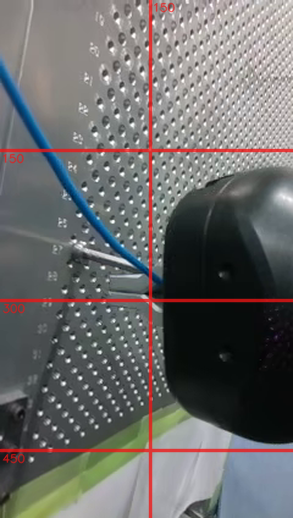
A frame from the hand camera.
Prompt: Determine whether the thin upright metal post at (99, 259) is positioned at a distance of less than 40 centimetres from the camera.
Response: Yes.

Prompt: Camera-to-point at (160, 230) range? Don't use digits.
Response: Thirty-eight centimetres.

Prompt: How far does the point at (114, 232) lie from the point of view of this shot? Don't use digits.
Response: Thirty-two centimetres.

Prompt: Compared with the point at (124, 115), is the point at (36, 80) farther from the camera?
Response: No.

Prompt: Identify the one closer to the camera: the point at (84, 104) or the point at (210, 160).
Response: The point at (84, 104).

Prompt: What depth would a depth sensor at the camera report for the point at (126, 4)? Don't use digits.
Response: Twenty-seven centimetres.

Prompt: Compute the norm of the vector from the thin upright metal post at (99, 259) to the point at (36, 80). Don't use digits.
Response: Twelve centimetres.

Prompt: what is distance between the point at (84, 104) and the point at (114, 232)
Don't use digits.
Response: Ten centimetres.

